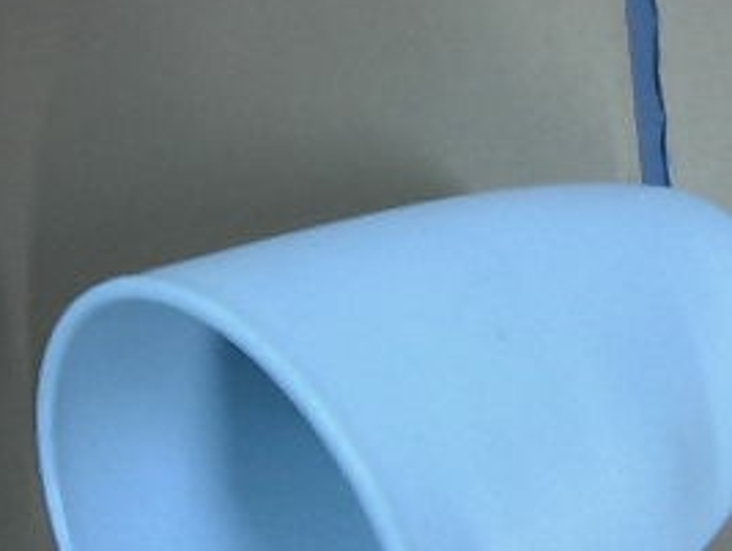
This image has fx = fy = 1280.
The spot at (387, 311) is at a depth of fifteen centimetres.
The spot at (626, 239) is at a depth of nineteen centimetres.
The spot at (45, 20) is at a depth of eighteen centimetres.
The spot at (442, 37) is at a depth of twenty-three centimetres.
